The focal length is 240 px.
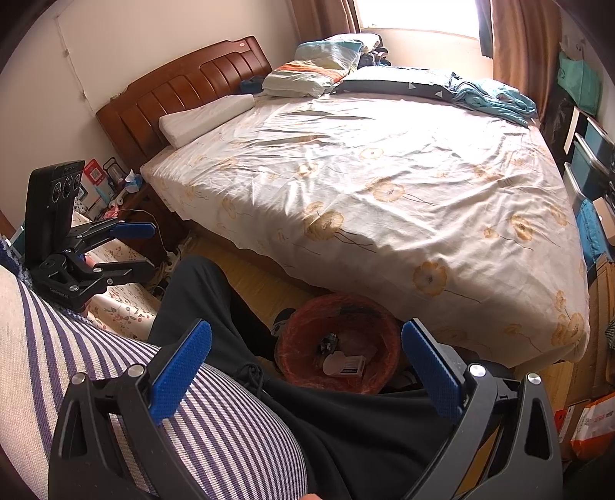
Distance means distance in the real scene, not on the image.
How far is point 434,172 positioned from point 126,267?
0.633 meters

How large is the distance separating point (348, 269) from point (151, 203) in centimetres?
129.2

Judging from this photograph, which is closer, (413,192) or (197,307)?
(197,307)

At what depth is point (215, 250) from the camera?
53.24 inches

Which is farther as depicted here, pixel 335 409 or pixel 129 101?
pixel 129 101

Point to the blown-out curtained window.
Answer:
(418, 15)

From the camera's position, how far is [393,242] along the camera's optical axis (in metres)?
0.416

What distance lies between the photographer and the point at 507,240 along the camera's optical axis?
341 mm

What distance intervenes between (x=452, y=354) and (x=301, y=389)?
0.287 meters

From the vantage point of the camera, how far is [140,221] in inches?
45.60

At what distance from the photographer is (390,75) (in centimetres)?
97.0

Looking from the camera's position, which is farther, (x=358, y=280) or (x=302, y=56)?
(x=302, y=56)

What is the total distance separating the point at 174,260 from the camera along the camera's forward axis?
1.363 meters

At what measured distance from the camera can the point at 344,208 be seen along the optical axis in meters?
0.496

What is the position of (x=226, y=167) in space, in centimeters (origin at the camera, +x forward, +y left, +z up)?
(78.7, 28.1, 31.9)

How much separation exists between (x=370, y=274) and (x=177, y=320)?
1.276 feet

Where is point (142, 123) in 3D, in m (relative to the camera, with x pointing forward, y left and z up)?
(1.113, 1.066, 0.874)

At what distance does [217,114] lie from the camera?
3.890 ft
